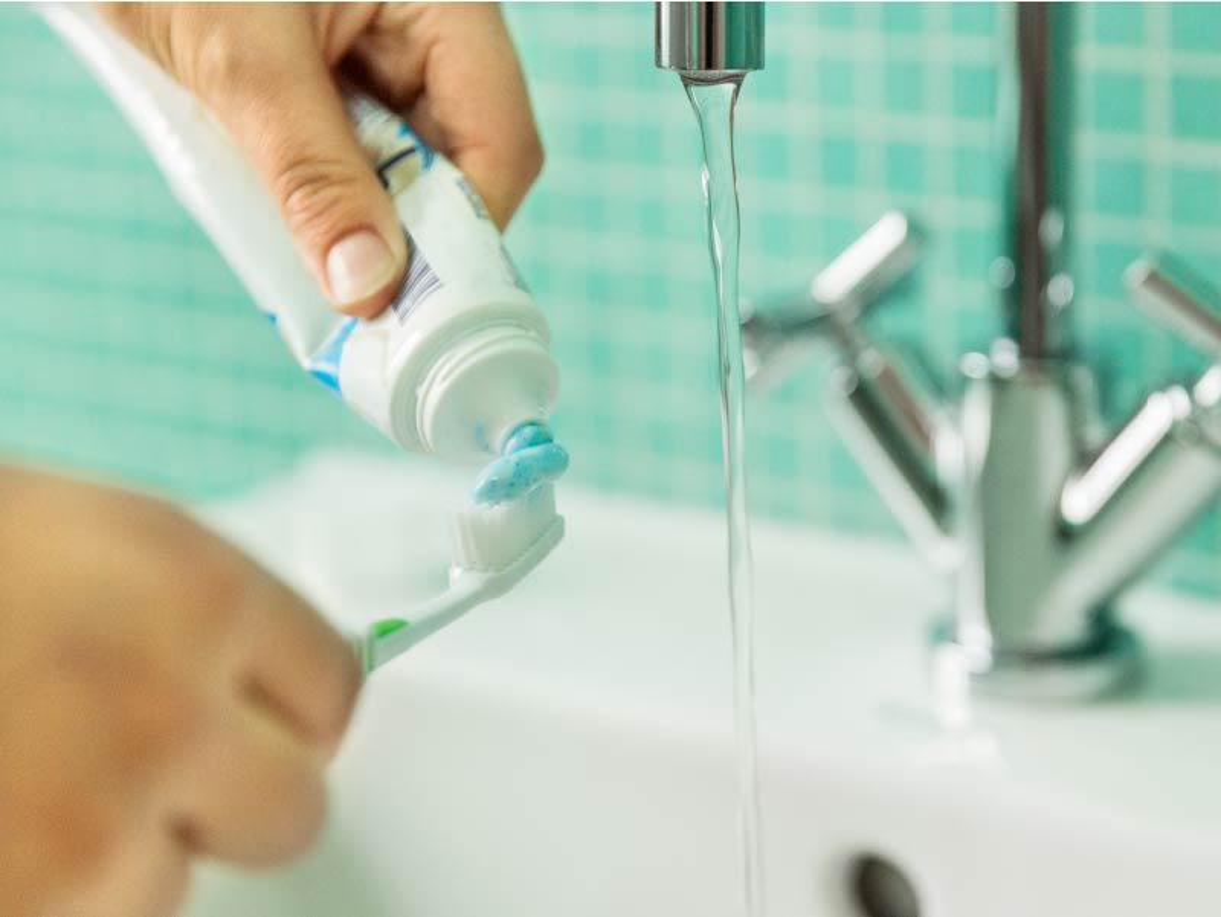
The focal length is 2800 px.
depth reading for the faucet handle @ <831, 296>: 75.1 cm.
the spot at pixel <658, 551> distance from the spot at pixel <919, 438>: 13.2 cm.
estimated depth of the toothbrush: 55.5 cm.
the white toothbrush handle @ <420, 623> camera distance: 54.1 cm.
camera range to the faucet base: 73.7 cm.
